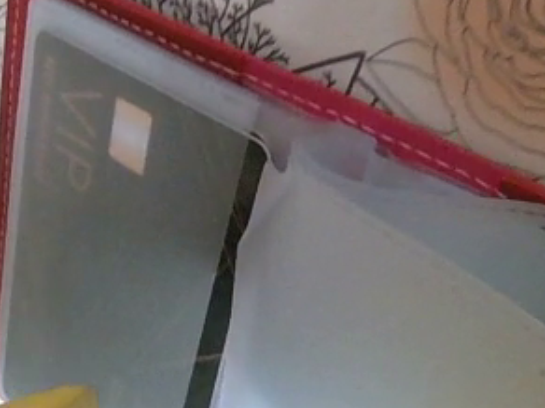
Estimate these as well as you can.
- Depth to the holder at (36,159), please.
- 13.8 centimetres
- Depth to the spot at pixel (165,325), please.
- 12.5 centimetres
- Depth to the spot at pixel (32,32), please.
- 13.2 centimetres
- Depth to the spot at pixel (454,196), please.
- 9.3 centimetres
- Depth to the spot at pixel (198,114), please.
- 10.9 centimetres
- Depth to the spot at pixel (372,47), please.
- 10.0 centimetres
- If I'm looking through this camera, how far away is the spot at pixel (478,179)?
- 9.4 centimetres
